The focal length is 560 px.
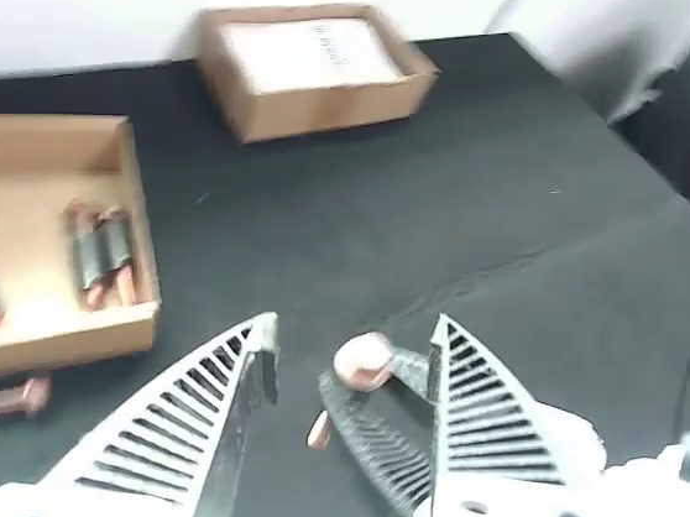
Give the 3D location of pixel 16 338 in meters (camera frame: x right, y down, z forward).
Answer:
(-0.157, 0.038, 0.264)

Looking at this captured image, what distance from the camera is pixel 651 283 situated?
0.54 metres

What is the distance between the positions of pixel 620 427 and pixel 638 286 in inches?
6.17

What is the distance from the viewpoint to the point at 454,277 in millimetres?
455

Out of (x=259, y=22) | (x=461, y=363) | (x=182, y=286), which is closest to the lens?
(x=461, y=363)

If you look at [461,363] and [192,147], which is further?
[192,147]

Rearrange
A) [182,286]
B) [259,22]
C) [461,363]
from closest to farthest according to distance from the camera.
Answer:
[461,363] < [182,286] < [259,22]

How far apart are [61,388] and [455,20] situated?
588 mm

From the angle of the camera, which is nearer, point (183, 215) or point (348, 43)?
point (183, 215)

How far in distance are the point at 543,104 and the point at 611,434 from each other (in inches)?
15.62

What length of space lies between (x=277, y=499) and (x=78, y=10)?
378 mm

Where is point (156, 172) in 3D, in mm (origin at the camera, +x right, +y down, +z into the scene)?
(-138, -63, 404)

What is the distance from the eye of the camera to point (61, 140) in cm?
35.3

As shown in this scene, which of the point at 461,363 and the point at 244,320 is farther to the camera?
the point at 244,320

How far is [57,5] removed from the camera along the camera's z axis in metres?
0.41

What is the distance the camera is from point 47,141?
0.35 meters

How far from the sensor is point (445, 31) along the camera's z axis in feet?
2.23

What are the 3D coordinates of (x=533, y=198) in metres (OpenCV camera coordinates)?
(0.182, -0.058, 0.552)

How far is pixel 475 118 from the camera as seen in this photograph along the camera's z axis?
0.60 metres

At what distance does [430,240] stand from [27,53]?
1.155 ft

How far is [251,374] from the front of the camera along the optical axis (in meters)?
0.12

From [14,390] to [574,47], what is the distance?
2.948 feet

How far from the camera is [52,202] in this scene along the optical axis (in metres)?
0.35
